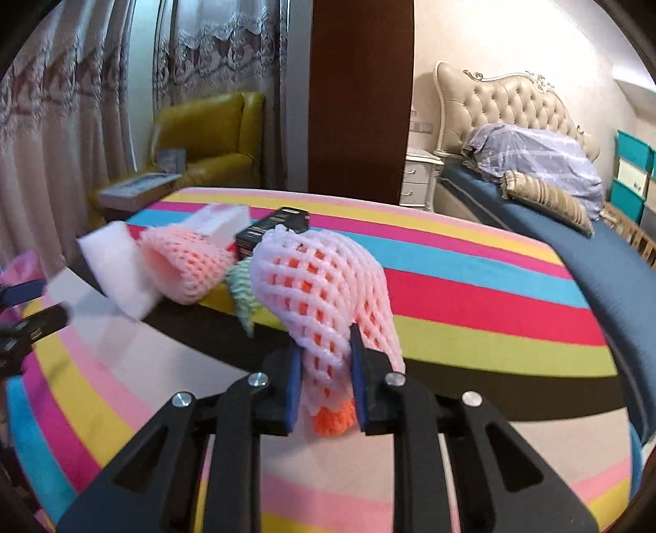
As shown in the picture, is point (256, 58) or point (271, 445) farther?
point (256, 58)

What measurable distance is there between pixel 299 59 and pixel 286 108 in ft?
1.075

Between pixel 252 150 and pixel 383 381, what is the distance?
1582 mm

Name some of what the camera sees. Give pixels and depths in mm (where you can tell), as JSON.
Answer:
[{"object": "striped tablecloth", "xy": [451, 294], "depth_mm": 234}, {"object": "pink foam fruit net", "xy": [323, 294]}]

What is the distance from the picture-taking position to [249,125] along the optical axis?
4.234ft

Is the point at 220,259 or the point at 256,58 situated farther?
the point at 256,58

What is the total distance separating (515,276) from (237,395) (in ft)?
1.087

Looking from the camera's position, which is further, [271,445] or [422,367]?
[422,367]

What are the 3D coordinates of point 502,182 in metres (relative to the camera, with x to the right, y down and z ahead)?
(0.930, -0.468, 1.048)

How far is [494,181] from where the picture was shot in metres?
1.166

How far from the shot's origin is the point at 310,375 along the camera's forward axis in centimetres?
10.5

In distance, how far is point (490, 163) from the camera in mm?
1173

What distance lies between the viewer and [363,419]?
6.8 centimetres

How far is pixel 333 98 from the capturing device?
0.550 m

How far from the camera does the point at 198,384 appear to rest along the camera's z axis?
0.152 m

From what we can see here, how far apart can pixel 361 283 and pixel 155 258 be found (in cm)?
19.2

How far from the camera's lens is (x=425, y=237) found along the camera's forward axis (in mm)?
326

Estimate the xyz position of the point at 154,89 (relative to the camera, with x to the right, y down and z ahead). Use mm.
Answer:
(-1308, -1375, 1201)
